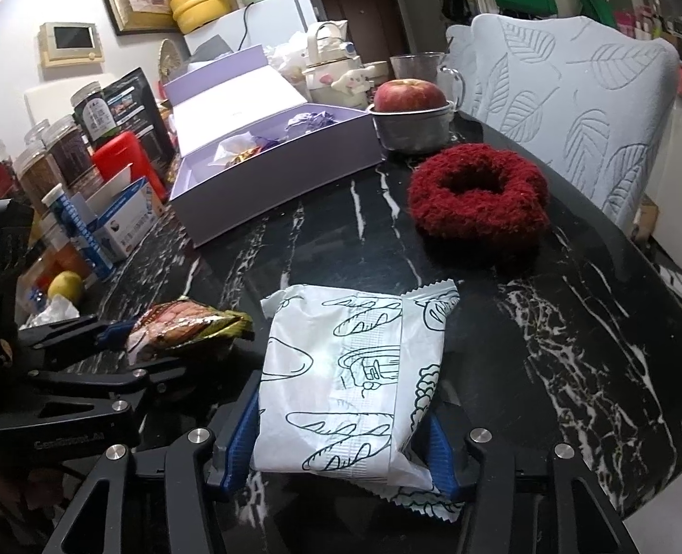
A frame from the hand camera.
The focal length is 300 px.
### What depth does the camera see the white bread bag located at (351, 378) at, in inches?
I'd say 3.5 in.

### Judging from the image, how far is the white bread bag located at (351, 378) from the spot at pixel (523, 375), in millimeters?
84 mm

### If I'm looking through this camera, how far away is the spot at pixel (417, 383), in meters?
0.086 m, roughly.

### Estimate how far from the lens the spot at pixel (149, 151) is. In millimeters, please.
The camera is 450 mm from the spot at pixel (149, 151).

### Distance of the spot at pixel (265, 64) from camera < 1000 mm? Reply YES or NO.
YES

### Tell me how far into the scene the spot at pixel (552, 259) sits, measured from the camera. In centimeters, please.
About 15.6 cm from the camera.

